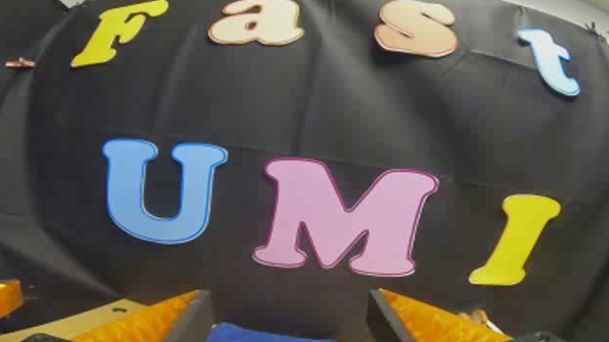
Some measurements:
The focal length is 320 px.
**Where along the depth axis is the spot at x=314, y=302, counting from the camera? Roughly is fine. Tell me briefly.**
26 inches from the camera.

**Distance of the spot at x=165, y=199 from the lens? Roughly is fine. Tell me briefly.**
Roughly 29 inches.

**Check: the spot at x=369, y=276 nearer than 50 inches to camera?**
Yes.

